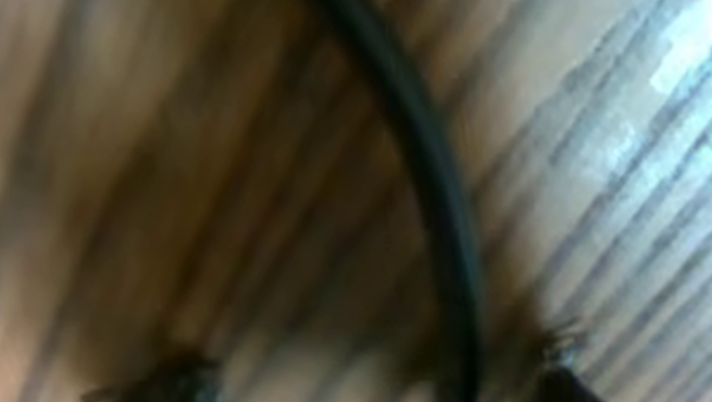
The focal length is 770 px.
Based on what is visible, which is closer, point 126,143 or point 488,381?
point 126,143

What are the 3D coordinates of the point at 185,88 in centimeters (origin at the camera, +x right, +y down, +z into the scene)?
(-1.7, -1.1, 7.4)

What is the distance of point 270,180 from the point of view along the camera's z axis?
0.081m

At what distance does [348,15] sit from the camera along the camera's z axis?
0.069 m

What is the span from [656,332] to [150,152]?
0.063 meters

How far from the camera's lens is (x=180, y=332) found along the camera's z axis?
94 mm

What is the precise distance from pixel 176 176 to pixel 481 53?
3.4 cm

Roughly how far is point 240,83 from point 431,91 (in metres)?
0.019

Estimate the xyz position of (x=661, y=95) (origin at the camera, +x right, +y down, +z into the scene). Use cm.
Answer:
(3.0, -1.1, 7.5)

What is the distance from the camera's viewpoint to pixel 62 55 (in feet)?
0.237

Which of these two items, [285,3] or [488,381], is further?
[488,381]

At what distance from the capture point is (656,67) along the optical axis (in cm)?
7.3

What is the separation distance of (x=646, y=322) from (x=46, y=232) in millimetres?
70

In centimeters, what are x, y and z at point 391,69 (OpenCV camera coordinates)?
(0.3, -1.3, 7.3)

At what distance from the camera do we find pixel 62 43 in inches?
2.81

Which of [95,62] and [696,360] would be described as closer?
[95,62]

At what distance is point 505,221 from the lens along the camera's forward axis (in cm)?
8.4

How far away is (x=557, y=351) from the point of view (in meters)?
0.096

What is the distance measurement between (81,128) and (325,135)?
0.080 ft

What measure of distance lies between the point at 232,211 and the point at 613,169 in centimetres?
4.1

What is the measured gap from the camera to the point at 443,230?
8.5 centimetres
